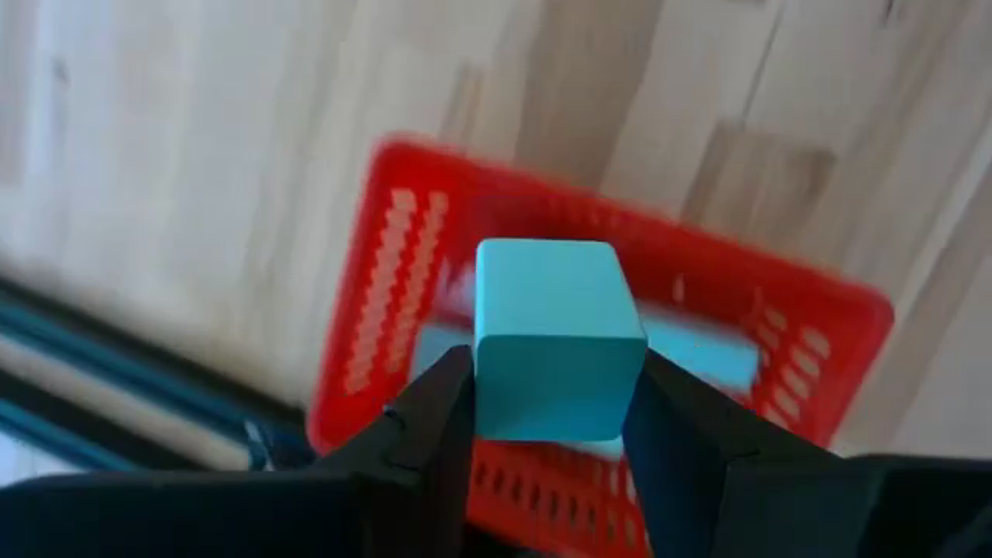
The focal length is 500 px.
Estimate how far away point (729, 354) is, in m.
0.163
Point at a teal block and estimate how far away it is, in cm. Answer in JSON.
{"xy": [560, 355], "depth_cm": 8.4}
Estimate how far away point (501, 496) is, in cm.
17.6
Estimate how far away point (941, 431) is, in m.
0.185
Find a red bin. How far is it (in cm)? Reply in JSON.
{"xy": [806, 349], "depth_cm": 15.2}
